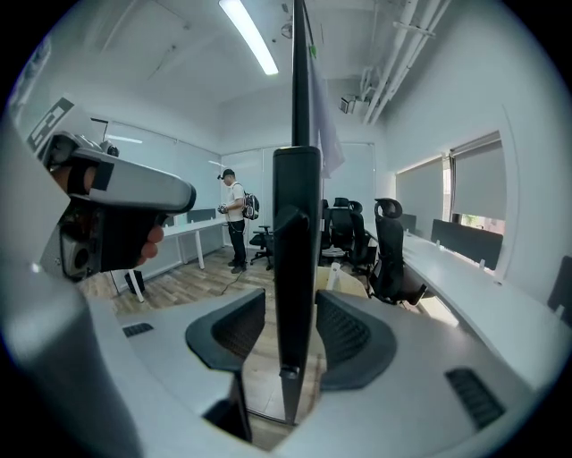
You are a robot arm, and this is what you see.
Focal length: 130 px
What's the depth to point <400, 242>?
About 74 cm
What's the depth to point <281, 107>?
About 228 cm
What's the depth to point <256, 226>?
About 302 cm
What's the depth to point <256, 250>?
About 308 cm
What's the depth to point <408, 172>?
About 158 cm
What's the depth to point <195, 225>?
About 211 cm
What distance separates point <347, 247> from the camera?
About 205 cm
